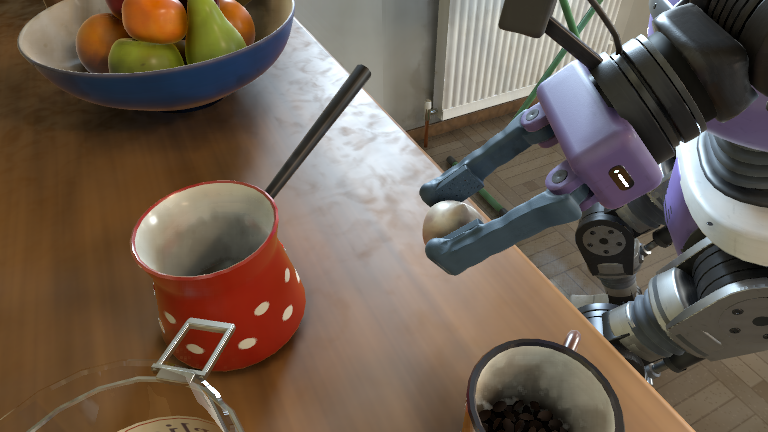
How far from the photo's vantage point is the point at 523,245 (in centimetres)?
160.2

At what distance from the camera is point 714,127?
629 mm

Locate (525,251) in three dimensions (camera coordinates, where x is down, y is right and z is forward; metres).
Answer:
(0.113, 0.450, 1.583)

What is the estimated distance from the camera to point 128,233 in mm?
434

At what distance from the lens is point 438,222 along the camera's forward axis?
32.7cm

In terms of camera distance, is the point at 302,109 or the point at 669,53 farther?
the point at 302,109

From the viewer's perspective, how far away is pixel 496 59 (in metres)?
1.85

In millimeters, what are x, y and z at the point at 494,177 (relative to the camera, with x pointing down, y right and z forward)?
(-144, 414, 1863)

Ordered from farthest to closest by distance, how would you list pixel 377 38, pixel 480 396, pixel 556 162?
pixel 556 162
pixel 377 38
pixel 480 396

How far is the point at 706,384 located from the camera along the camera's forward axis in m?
1.24

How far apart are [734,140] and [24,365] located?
770 mm

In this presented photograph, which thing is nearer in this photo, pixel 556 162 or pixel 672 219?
pixel 672 219

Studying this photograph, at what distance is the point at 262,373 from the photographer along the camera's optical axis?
33.3 cm

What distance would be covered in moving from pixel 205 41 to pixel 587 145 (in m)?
0.41

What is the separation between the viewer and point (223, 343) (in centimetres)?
22.2

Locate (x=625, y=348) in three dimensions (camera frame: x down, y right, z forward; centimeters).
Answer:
(22.9, 41.7, 85.9)

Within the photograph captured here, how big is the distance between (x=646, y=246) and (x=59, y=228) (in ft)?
3.76

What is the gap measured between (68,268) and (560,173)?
38.3 cm

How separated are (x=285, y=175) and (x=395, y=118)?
1625mm

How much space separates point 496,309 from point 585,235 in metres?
0.86

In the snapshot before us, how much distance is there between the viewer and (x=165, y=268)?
34.3cm

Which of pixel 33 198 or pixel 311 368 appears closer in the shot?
pixel 311 368

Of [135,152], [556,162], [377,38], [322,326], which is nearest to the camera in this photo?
[322,326]
